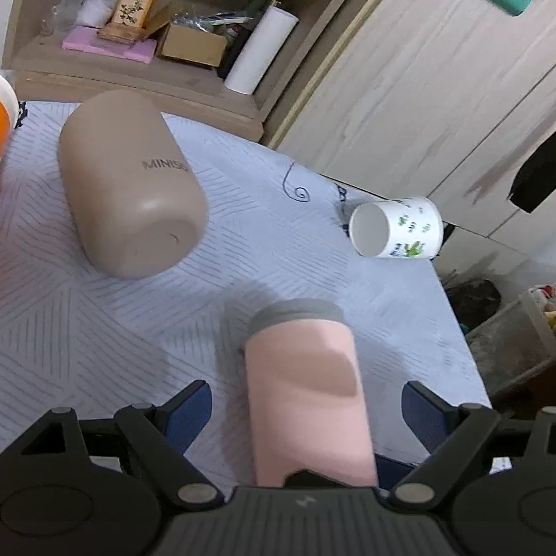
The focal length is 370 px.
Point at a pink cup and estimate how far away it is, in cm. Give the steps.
Pixel: (308, 390)
Edge pixels: (248, 401), (362, 389)
Size in the image = sqrt((362 - 248)**2 + (401 - 389)**2) = 115 px
Physical size ~ 5.7 cm
Distance from the camera = focal length * physical size / size in the image = 370 * 5.7 / 115 = 18.3 cm
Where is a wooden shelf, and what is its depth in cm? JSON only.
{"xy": [140, 78], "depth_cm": 47.7}
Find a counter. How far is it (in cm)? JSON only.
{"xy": [51, 351], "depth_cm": 15.7}
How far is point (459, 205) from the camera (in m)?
0.846
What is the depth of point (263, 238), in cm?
28.6
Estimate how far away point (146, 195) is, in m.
0.161
